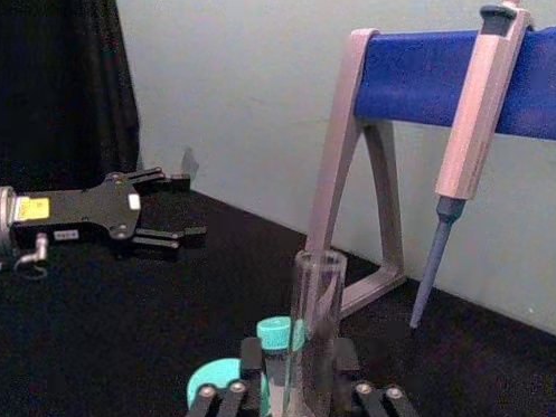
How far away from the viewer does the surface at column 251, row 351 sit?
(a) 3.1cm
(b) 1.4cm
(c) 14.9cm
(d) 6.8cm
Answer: c
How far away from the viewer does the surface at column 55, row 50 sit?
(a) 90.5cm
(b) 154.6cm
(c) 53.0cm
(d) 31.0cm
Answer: a
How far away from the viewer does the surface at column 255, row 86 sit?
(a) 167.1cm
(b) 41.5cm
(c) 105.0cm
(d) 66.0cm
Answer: d
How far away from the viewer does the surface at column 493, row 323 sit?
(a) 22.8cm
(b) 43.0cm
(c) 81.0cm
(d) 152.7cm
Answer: b
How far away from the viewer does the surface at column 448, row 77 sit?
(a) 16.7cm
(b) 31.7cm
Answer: b
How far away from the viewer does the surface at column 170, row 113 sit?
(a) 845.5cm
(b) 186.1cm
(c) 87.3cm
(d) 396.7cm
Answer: c
